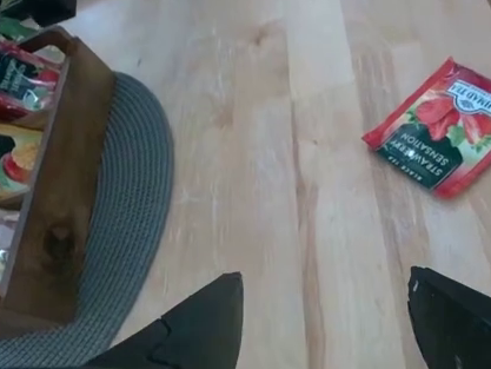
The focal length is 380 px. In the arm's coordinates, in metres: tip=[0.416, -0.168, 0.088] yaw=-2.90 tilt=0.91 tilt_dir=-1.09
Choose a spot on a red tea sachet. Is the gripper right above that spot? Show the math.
Red tea sachet: pixel (451, 124)
Going straight down, the gripper lands at: (366, 343)
Gap right in the picture ≈ 0.062 m
Gap up in the picture ≈ 0.113 m
Picture right, in the arm's axes = (cos(yaw), sin(yaw)) = (cos(-2.90), sin(-2.90)) = (-0.971, -0.239)
Picture up, in the arm's axes = (-sin(yaw), cos(yaw)) = (0.239, -0.971)
Move = gap right * picture right + gap up * picture up = 0.062 * (-0.971, -0.239) + 0.113 * (0.239, -0.971) = (-0.033, -0.125) m
Goal = tip + move = (0.416, -0.168) + (-0.033, -0.125) = (0.383, -0.293) m
Distance to move = sqrt((-0.033)^2 + (-0.125)^2) = 0.129 m
Lined up (within 0.02 m)? 0.129 >= 0.02, so no
